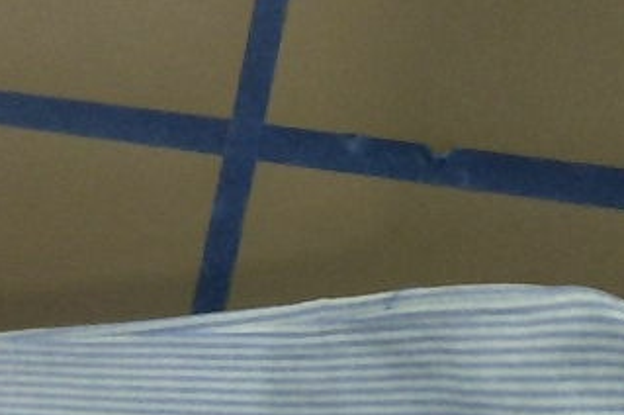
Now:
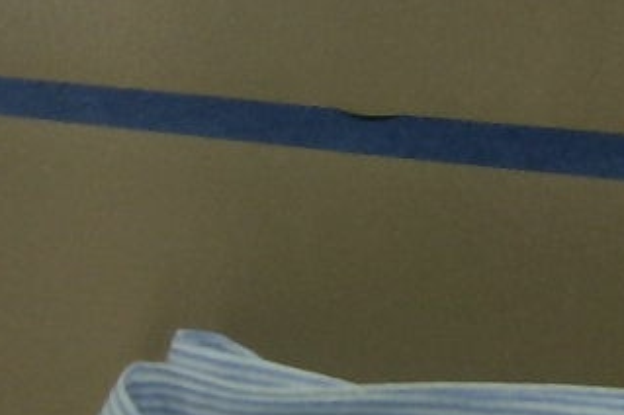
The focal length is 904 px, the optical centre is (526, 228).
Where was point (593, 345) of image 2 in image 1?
[92, 268]
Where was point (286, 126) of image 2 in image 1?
out of view
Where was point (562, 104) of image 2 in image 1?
[91, 82]
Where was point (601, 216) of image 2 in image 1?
[108, 170]
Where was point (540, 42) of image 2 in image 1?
[81, 32]
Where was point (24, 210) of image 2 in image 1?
out of view
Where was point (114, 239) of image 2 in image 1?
out of view
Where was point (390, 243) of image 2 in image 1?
out of view
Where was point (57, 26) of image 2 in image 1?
out of view
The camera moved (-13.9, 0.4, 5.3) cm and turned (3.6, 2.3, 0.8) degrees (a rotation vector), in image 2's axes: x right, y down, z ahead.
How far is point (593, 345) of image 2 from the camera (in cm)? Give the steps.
Same point in image 1: (92, 268)
Lens distortion: small
With the camera's turn undone = (92, 268) rotated by (-3.6, -2.3, -0.8) degrees = (45, 333)
Parallax in x = 45 - 593 = -548 px
Pixels from centre = 45 - 526 = -481 px
Depth = (focal length · move right - pixels from centre · move ahead) / parallax = (904 · (-13.9) - (-481) · 5.3) / (-548) = (-12565.6 - (-2549.3)) / (-548) = -10016.3 / (-548) = 18.3 cm
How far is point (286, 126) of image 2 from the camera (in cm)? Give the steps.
Same point in image 1: out of view, so can't triangulate
Estimated depth ≈ 20.6 cm
